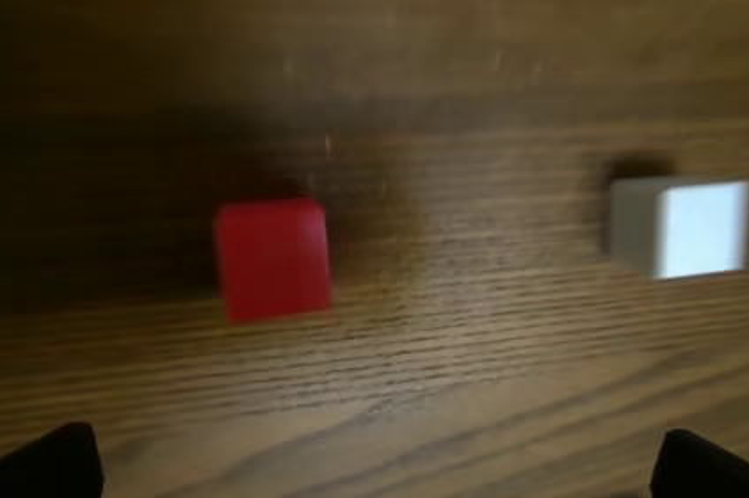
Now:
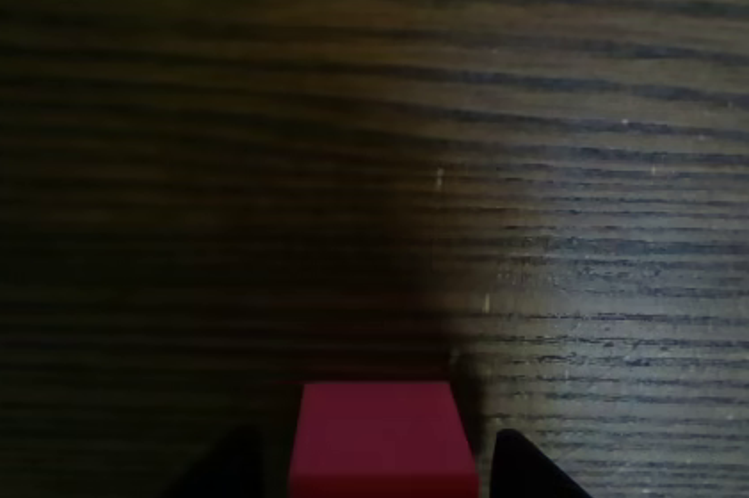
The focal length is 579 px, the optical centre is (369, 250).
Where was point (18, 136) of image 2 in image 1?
[25, 60]
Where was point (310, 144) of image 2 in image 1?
[213, 55]
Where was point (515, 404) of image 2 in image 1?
[358, 211]
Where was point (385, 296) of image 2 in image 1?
[269, 147]
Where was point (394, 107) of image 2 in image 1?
[261, 30]
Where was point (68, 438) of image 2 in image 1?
[69, 264]
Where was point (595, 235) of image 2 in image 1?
[389, 100]
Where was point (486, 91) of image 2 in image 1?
[314, 17]
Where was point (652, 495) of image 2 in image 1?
[450, 264]
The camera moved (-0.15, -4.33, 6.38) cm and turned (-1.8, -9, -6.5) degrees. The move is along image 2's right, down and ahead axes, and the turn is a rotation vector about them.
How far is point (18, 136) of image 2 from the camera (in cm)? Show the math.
Match in image 1: (25, 60)
Lens distortion: small
Without the rotation = (25, 60) rotated by (1.8, 9, 6.5) degrees = (158, 24)
Disparity in x = 158 − 18 = 140 px
Pixels from centre = 158 − 369 = -211 px
Depth = (focal length × move right − pixels from centre × move ahead) ÷ disparity = (579 × (-0.15) − (-211) × 6.38) ÷ 140 = (-86.85 − (-1346.18)) ÷ 140 = 1259.33 ÷ 140 = 9.0 cm
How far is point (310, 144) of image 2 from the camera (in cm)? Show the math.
Match in image 1: (213, 55)
Lens distortion: small
Without the rotation = (213, 55) rotated by (1.8, 9, 6.5) degrees = (329, 29)
Disparity in y = 29 − 144 = -115 px
Pixels from centre = 29 − 250 = -221 px
Depth = (focal length × move down − pixels from centre × move ahead) ÷ disparity = (579 × (-4.33) − (-221) × 6.38) ÷ (-115) = (-2507.07 − (-1409.98)) ÷ (-115) = -1097.09 ÷ (-115) = 9.5 cm
